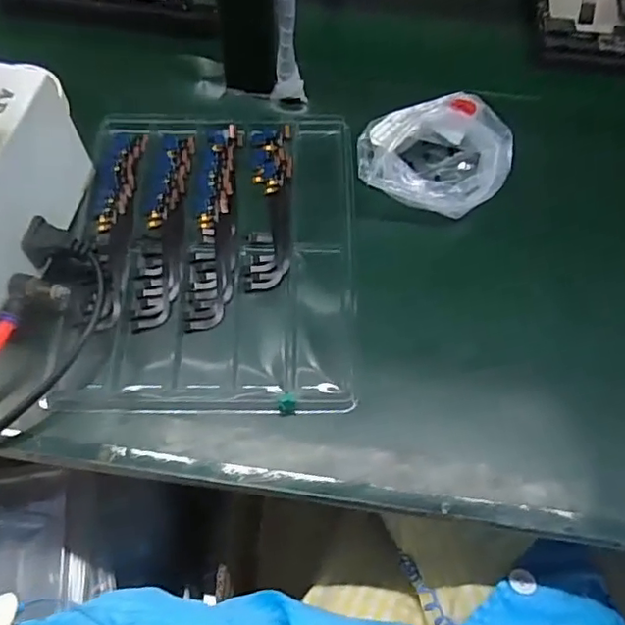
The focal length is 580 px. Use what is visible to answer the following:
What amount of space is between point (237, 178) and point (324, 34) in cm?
79.4

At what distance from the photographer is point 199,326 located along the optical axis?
426 mm

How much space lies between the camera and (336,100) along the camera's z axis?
1.20 meters

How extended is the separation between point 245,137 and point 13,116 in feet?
0.62

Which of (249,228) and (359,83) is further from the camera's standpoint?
(359,83)

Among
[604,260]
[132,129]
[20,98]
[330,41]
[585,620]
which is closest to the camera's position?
[20,98]

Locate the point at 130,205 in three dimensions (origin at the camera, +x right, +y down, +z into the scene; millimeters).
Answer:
(-150, -88, 476)

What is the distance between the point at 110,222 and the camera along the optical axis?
1.540 ft

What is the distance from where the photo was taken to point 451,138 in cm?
50.1

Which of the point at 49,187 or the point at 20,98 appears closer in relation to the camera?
the point at 20,98

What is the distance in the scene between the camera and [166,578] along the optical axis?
1.951 feet

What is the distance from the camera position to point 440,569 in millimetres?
484

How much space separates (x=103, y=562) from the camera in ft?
1.93

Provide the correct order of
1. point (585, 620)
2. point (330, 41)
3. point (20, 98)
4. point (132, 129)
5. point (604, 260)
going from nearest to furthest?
1. point (20, 98)
2. point (585, 620)
3. point (132, 129)
4. point (604, 260)
5. point (330, 41)

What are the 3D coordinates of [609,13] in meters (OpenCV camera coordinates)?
(0.298, -0.300, 0.592)

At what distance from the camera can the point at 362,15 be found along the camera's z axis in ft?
3.66

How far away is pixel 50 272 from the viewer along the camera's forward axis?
43.7 centimetres

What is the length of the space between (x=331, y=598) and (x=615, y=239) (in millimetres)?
701

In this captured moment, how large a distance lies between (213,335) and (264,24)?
25.3 cm

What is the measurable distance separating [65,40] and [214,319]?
1.107 feet

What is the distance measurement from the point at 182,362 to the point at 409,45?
3.056 ft

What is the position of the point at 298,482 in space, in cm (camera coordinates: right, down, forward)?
(-0.9, 11.3, 38.0)

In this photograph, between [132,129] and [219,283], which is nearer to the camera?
[219,283]
